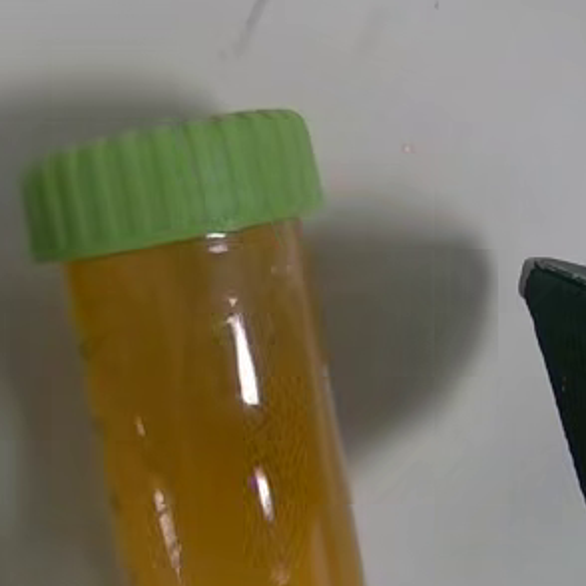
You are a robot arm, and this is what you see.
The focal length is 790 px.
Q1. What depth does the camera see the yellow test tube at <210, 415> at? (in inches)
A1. I'd say 3.5 inches.

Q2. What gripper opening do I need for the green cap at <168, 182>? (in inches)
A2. Roughly 0.5 inches.

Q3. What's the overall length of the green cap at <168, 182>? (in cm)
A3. I'd guess 3.4 centimeters.

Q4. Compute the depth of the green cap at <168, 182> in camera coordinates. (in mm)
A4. About 83 millimeters from the camera.

